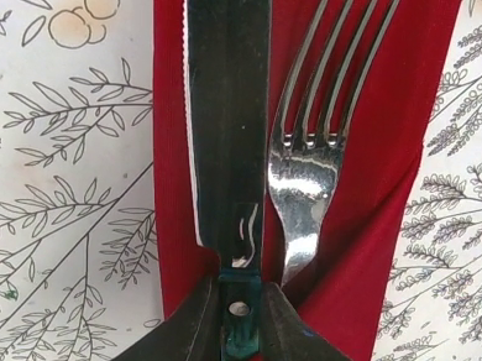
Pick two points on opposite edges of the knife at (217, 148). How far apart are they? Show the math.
Actual span: about 1.7 cm
Edge pixels: (189, 148), (265, 150)
Apparent span = sqrt((265 - 189)^2 + (150 - 148)^2) = 76 px
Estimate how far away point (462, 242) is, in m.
0.195
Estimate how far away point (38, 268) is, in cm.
15.2
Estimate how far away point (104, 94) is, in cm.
12.9
